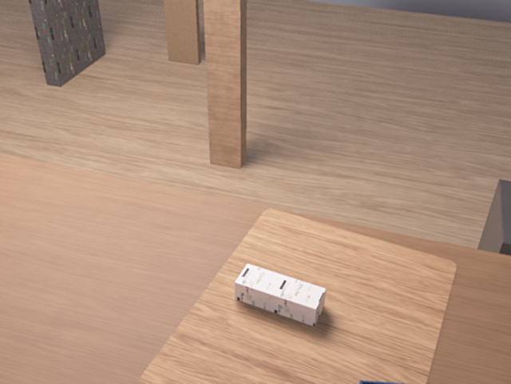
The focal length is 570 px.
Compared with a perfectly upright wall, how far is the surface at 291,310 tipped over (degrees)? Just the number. 0
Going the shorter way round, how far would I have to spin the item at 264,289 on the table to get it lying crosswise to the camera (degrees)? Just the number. 24
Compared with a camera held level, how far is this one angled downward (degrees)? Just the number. 36
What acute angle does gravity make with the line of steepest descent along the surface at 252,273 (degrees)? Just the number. 90
